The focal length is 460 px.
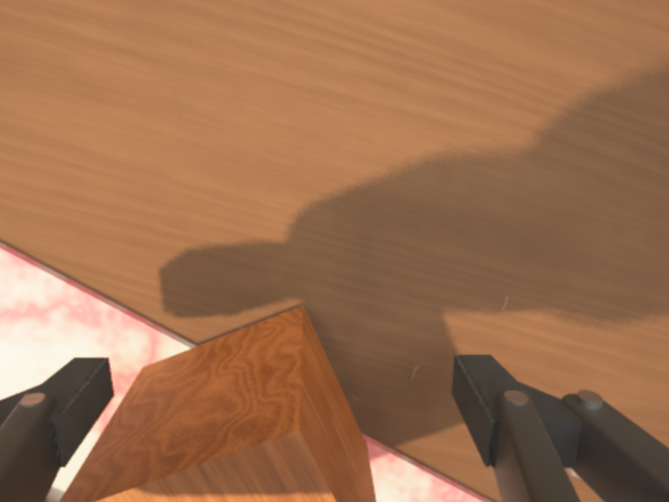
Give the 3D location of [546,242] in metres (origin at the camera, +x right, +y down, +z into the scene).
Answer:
(0.066, -0.003, 0.150)

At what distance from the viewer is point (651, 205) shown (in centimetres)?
14.8

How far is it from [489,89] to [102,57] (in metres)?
0.111

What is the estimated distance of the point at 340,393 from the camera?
0.155 metres

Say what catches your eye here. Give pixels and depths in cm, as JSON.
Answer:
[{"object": "cube", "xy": [228, 452], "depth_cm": 9.6}]

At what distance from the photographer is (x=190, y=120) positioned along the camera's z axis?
0.132 m

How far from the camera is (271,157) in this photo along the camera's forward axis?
0.137 m

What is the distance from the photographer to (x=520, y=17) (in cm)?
12.9

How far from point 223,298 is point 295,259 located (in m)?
0.027

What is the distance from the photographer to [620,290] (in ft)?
0.514

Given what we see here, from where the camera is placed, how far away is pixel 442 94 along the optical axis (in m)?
0.134

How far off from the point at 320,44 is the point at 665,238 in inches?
4.82

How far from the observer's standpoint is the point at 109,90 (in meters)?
0.128

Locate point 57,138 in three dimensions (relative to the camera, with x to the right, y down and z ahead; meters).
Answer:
(-0.082, -0.033, 0.131)
